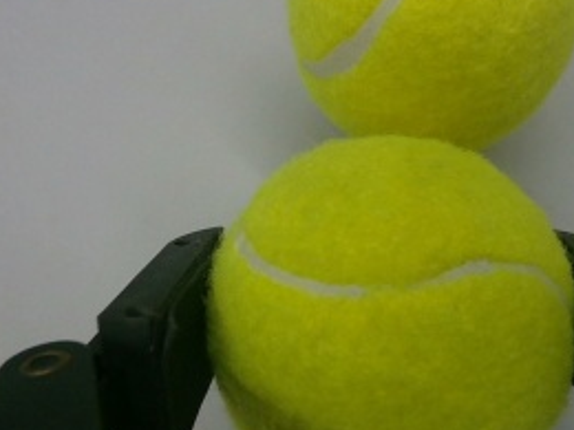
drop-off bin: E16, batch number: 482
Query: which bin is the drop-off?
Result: the drop-off bin is E16.
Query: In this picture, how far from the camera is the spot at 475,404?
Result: 6.1 cm.
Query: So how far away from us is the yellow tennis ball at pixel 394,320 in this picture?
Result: 6.1 cm.
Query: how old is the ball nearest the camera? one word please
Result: unknown
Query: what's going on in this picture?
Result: a dark gripper is around a fuzzy yellow tennis ball, with another one just behind it on a pale surface.
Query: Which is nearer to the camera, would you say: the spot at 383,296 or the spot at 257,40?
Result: The spot at 383,296.
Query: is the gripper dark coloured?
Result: yes, it's dark
